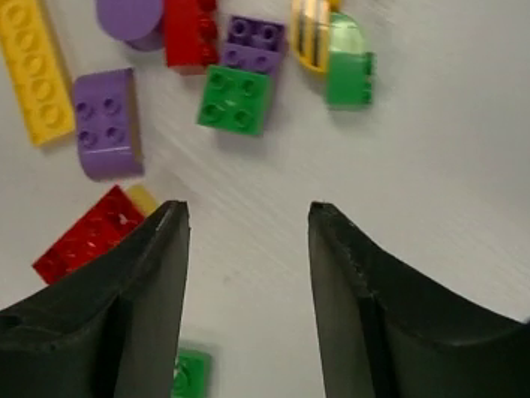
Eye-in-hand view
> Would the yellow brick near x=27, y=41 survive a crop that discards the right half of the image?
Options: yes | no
yes
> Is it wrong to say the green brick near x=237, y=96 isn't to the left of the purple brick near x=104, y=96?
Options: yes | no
no
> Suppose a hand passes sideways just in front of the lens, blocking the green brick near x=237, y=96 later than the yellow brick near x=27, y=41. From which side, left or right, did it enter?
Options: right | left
left
